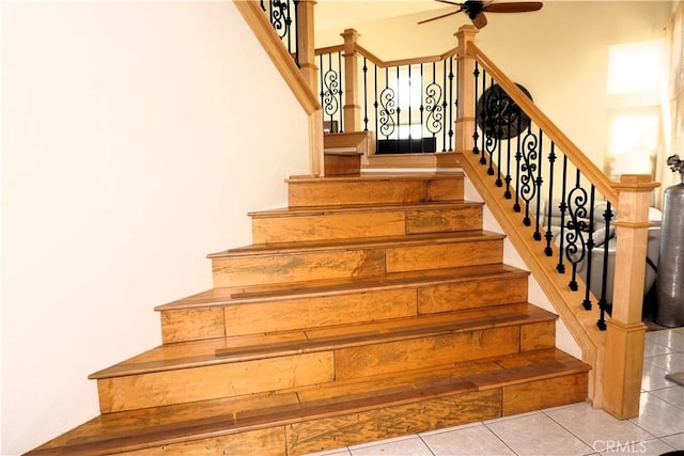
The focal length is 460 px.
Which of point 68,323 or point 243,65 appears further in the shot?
point 243,65

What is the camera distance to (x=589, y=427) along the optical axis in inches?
79.0

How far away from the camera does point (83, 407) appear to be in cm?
182

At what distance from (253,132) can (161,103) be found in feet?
2.37

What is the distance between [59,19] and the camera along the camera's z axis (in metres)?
1.69

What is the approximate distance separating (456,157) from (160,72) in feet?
7.37

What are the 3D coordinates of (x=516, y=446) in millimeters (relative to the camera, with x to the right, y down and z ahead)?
(717, 899, 1875)

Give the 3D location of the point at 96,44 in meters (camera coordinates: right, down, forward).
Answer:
(-0.99, -0.74, 1.84)

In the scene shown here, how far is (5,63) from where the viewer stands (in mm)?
1528

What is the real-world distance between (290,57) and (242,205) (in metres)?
1.06

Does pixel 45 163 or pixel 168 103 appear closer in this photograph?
pixel 45 163

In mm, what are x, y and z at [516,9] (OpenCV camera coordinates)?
(1802, -2259, 4711)

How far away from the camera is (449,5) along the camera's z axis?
642 centimetres

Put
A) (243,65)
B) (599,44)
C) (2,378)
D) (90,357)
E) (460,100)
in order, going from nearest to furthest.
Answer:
(2,378)
(90,357)
(243,65)
(460,100)
(599,44)

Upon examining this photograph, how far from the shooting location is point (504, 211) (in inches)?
113

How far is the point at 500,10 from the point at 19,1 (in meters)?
4.39

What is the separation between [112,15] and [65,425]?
1662 millimetres

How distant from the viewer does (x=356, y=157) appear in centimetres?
412

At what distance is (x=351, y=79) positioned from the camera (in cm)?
487

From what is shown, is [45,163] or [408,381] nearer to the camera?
[45,163]

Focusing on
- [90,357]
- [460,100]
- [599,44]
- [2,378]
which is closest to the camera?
[2,378]

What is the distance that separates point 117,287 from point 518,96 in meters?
2.36

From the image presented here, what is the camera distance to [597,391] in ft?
7.10
